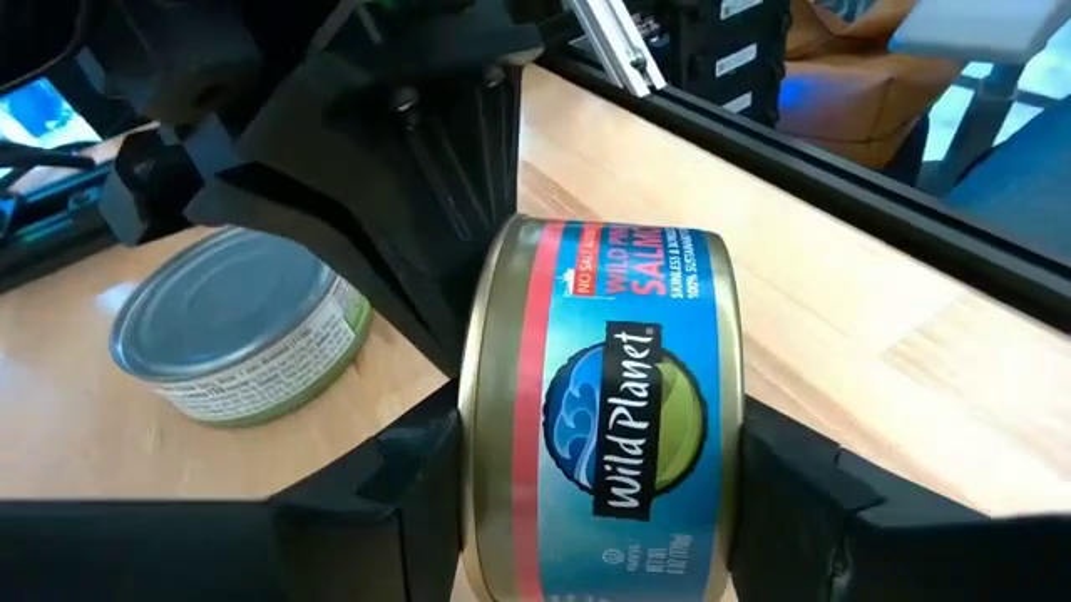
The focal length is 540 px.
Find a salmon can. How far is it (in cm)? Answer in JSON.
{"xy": [604, 367], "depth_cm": 8.2}
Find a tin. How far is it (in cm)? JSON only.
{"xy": [240, 326], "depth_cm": 18.4}
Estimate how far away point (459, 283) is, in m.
0.12
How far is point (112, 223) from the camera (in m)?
0.15
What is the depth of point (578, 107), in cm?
30.7
